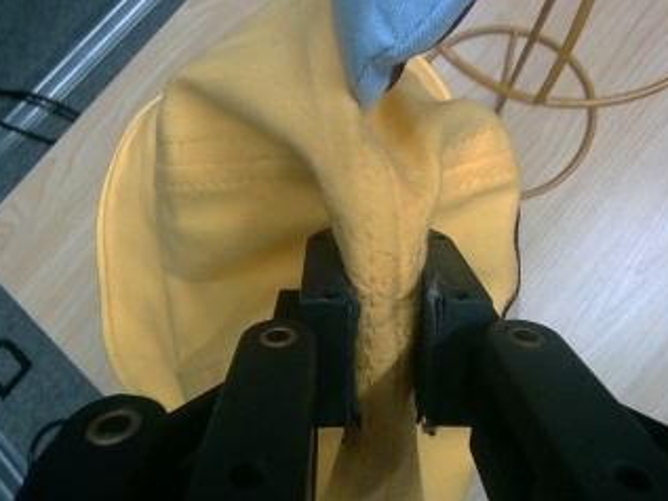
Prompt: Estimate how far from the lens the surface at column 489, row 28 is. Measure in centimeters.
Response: I'd say 40.5 centimeters.

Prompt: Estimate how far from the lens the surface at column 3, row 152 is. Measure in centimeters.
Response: I'd say 112.8 centimeters.

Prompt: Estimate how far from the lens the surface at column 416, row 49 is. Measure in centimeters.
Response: I'd say 8.3 centimeters.

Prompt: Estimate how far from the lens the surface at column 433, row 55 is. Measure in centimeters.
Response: I'd say 40.6 centimeters.

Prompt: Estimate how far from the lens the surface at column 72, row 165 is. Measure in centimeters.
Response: I'd say 43.2 centimeters.

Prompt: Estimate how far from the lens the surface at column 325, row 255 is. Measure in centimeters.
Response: I'd say 9.7 centimeters.

